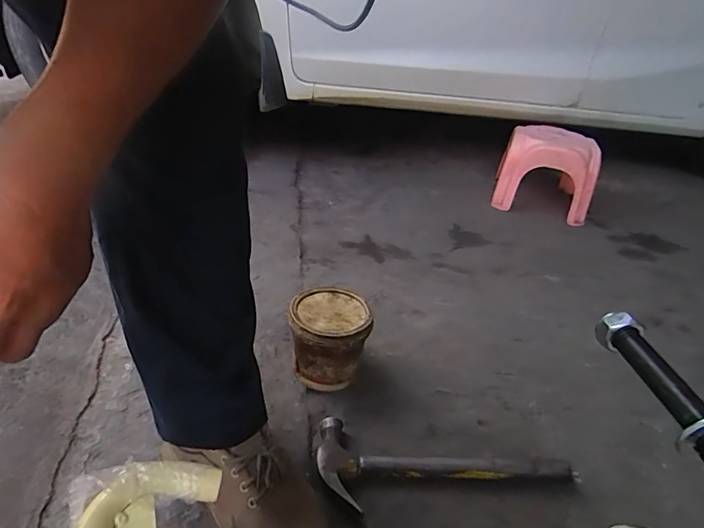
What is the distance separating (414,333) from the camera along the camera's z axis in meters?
0.81

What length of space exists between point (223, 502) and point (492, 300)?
0.64 meters

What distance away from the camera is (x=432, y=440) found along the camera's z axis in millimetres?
598

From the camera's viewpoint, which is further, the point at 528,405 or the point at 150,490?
the point at 528,405

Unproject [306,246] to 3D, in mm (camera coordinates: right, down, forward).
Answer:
(-110, -43, 1061)

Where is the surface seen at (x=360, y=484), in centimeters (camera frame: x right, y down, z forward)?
(1.0, 27.0, 53.9)

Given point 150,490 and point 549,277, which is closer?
point 150,490

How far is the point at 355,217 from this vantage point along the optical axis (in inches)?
48.82

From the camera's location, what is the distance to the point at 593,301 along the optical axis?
0.94m

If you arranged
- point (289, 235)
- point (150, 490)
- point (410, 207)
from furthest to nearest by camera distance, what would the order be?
point (410, 207), point (289, 235), point (150, 490)

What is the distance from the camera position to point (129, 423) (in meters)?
0.58

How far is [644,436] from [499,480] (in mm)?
275

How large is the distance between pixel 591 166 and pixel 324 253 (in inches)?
32.48

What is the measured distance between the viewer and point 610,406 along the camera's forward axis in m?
0.70

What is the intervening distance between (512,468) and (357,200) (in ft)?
2.88

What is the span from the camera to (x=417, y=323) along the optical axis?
2.739 ft

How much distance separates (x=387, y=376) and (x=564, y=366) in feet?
1.17

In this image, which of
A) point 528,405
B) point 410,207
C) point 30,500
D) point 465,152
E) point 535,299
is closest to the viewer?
point 30,500

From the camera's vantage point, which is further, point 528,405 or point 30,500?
point 528,405

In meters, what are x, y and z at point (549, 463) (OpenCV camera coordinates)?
(0.257, 0.260, 0.572)

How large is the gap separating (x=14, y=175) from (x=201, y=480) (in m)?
0.23

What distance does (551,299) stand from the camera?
96.3cm

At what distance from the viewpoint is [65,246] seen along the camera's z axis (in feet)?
0.79
